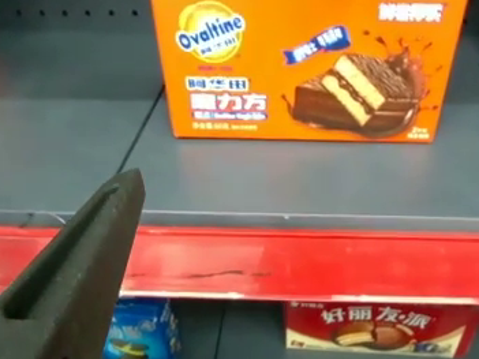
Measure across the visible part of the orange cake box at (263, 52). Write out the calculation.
Real size ≈ 18.5 cm
Edges: (159, 52), (453, 54)
Size in the image = √((453 - 159)² + (54 - 52)²) = 294 px
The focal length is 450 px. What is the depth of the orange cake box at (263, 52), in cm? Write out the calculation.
Depth = focal length × real size / size in the image = 450 × 18.5 / 294 = 28.3 cm
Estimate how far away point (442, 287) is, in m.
0.254
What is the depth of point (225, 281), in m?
0.252
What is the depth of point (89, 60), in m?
0.415
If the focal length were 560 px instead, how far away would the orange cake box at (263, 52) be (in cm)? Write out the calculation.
Depth = focal length × real size / size in the image = 560 × 18.5 / 294 = 35.2 cm
